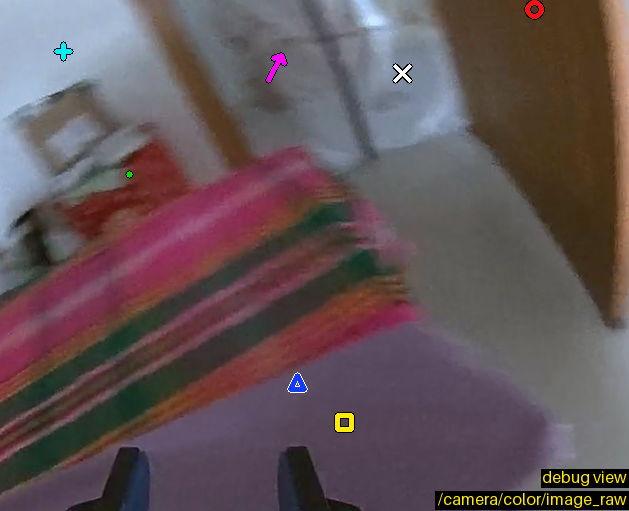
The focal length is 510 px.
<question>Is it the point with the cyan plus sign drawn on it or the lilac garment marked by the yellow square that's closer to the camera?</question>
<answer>The closer one is the lilac garment marked by the yellow square.</answer>
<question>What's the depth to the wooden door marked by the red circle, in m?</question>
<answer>Maybe 0.871 m.</answer>
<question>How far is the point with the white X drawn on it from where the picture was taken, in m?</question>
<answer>Looks like 1.733 m.</answer>
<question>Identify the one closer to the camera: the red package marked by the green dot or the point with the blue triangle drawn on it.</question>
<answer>Going with the point with the blue triangle drawn on it.</answer>
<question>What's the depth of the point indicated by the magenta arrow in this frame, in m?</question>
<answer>It's roughly 1.595 m from the lens.</answer>
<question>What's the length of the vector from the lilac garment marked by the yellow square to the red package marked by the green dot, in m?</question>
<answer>Best guess: 0.993 m.</answer>
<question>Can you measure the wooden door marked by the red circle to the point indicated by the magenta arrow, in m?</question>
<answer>Looks like 0.919 m.</answer>
